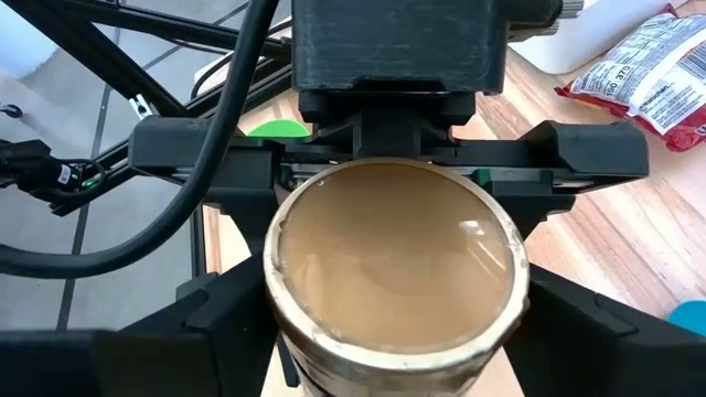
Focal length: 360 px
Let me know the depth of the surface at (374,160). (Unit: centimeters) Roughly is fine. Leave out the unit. 10
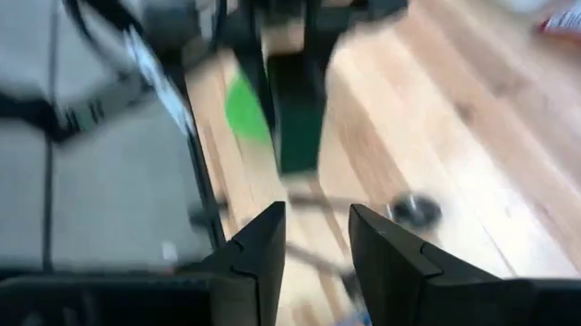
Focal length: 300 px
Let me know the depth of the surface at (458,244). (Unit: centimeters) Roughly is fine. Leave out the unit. 30
